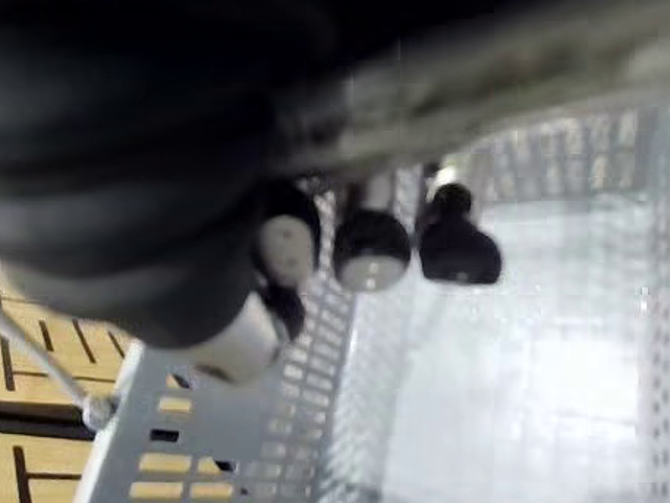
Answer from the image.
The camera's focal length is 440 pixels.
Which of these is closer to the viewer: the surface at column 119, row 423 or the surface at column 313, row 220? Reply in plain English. The surface at column 313, row 220 sits closer.
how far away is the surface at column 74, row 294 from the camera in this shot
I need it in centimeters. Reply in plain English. About 6.2 cm from the camera.
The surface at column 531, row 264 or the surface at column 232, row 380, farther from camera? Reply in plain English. The surface at column 531, row 264 sits farther back.
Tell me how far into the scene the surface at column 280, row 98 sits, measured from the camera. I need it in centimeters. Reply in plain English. About 6.8 cm.
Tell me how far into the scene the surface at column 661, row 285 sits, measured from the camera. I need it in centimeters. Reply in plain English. About 24.2 cm.
